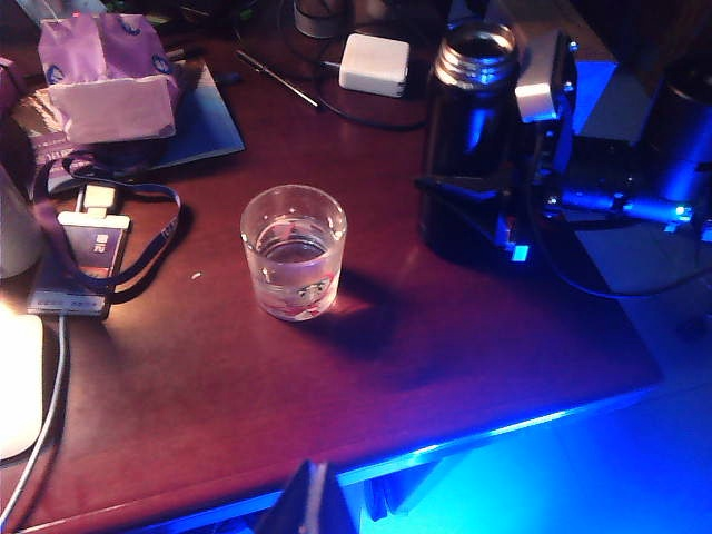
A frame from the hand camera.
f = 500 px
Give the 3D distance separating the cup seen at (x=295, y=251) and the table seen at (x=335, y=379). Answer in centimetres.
~11.3 centimetres

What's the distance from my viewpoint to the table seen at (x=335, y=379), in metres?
~0.408 metres

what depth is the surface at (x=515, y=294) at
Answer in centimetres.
~47.2 centimetres

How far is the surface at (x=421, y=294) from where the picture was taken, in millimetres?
~461 millimetres

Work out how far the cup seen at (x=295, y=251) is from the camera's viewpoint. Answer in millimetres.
~431 millimetres

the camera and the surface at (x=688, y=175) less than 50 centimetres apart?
yep

